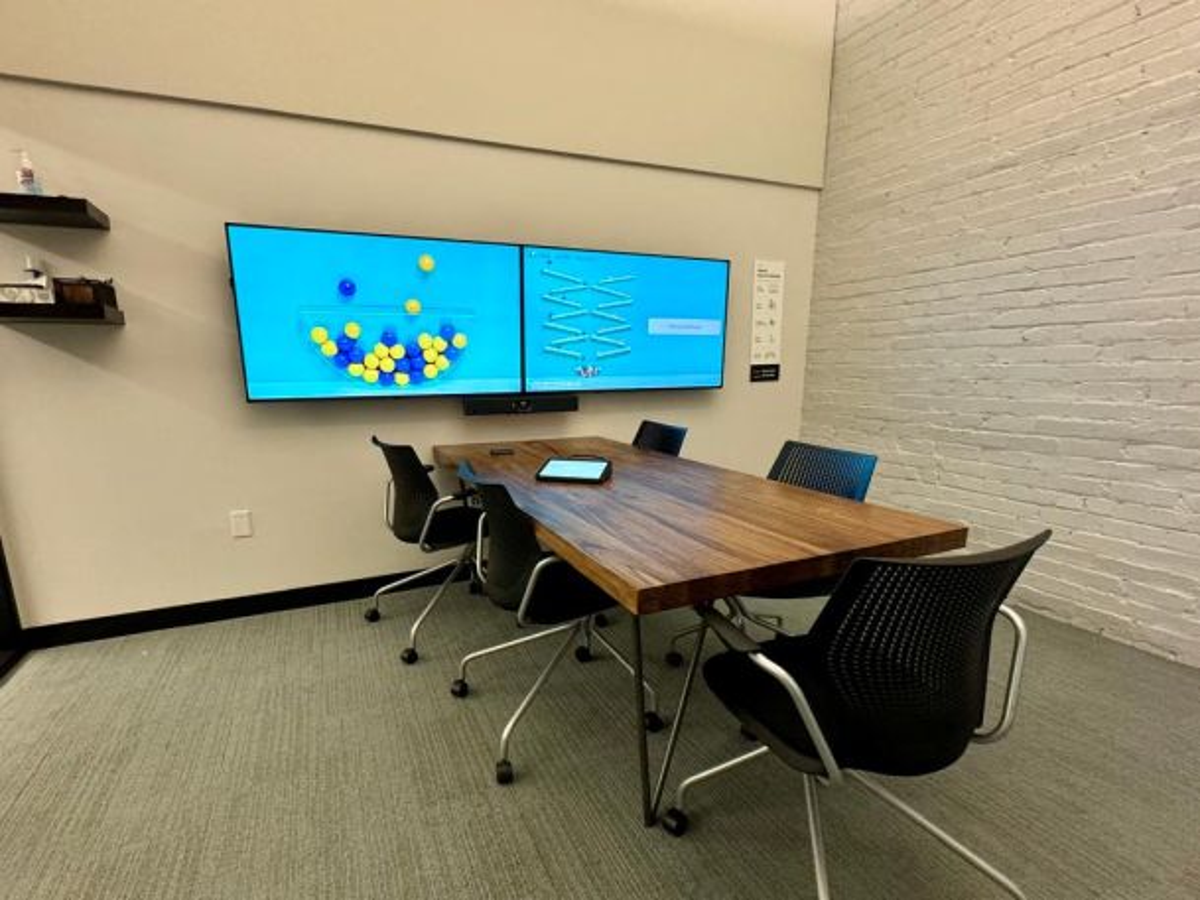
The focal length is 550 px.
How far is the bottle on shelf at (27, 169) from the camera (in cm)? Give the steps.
Edges: (20, 149), (32, 194)
Actual size ≈ 17.3 cm
Apparent size = √((32 - 20)² + (194 - 149)²) = 47 px
Depth = focal length × actual size / apparent size = 550 × 17.3 / 47 = 202.4 cm
